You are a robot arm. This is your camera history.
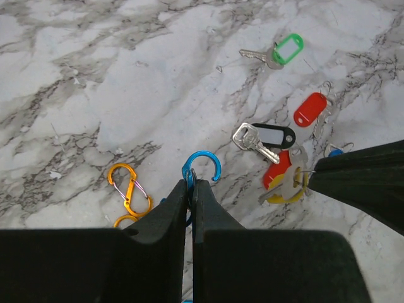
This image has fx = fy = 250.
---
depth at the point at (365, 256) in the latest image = 261 mm.
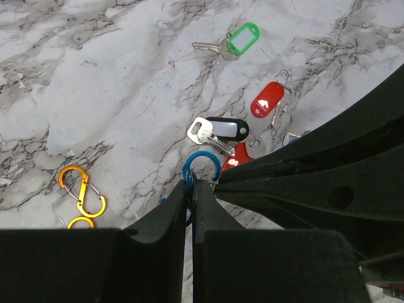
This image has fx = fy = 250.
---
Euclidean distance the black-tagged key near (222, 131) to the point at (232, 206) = 76 mm.
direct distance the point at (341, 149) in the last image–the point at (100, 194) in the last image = 199 mm.
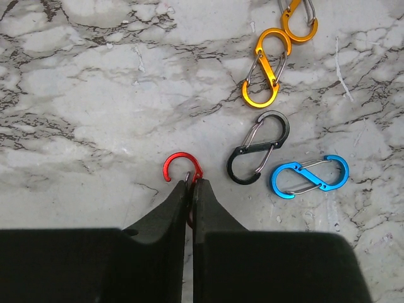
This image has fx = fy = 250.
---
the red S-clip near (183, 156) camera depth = 152 mm.
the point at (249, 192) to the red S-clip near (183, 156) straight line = 48 mm.
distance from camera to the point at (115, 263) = 31 mm.
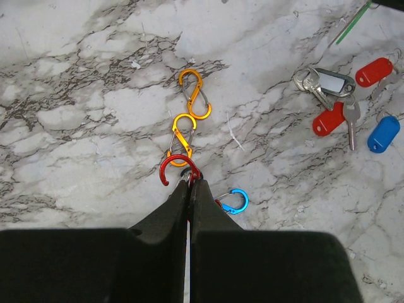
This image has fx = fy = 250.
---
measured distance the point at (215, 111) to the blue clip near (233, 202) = 91 mm.
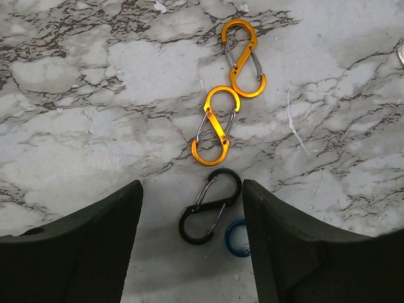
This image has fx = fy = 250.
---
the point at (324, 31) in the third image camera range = 160 mm.
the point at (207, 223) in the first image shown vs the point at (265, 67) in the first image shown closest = The point at (207, 223) in the first image shown.
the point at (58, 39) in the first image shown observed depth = 227 mm.
